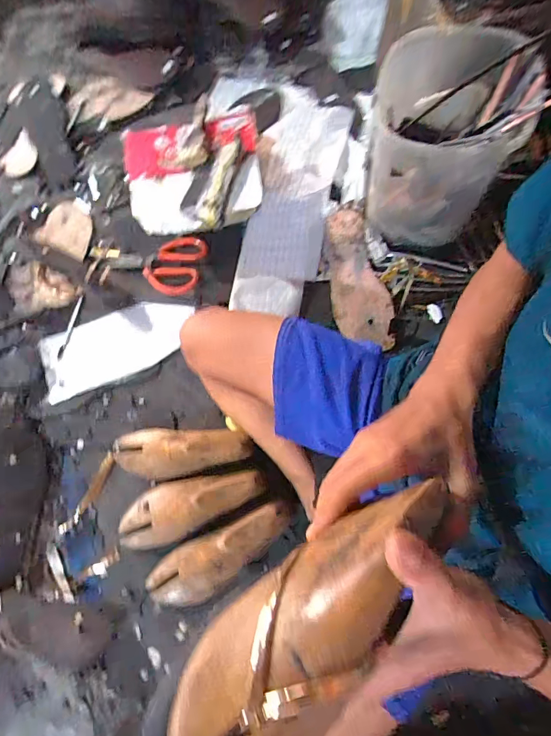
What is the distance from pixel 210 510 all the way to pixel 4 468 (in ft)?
1.164

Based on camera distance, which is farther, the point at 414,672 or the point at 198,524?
the point at 198,524

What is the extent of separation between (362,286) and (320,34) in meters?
0.636

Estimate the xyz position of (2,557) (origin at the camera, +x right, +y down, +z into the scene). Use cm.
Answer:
(-42.7, 29.7, 58.8)

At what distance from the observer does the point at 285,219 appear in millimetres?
770

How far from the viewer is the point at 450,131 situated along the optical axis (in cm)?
68.5

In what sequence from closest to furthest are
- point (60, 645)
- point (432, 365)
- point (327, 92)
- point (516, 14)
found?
point (432, 365), point (60, 645), point (516, 14), point (327, 92)

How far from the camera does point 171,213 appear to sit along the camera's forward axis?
68.3 centimetres

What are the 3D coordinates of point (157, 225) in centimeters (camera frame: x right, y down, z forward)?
(-19.7, -23.3, 67.6)

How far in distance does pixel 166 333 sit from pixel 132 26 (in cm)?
88.5

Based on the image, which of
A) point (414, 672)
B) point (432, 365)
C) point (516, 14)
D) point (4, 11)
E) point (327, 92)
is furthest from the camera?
point (4, 11)

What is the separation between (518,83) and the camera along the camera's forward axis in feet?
1.887

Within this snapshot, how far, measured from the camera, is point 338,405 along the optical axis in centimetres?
52.3

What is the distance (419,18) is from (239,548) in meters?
0.815

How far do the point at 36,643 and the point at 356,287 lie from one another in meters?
0.729

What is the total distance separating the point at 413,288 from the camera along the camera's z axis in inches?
28.08

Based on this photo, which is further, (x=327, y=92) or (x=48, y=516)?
(x=327, y=92)

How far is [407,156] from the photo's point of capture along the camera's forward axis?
58.9 centimetres

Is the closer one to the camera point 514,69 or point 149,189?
point 514,69

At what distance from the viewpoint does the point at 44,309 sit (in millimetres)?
735

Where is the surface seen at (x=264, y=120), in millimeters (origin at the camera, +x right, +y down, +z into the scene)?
(-24, -485, 835)

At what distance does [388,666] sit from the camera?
0.711 feet

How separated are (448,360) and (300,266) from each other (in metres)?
0.423
